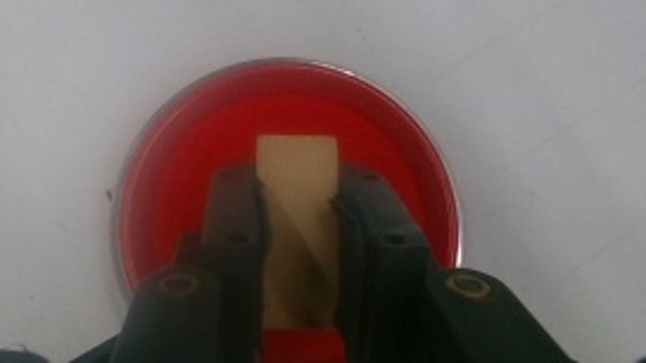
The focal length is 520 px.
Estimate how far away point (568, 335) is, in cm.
12.9
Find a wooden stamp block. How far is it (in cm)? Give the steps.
Location: (298, 217)
Endpoints: (296, 136), (296, 328)
Size in pixels = 328 - 136 = 192 px
Real size ≈ 3.3 cm
Distance from the camera = focal length · real size / size in pixels = 520 · 3.3 / 192 = 8.9 cm
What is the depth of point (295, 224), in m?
0.09
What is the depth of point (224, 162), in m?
0.12
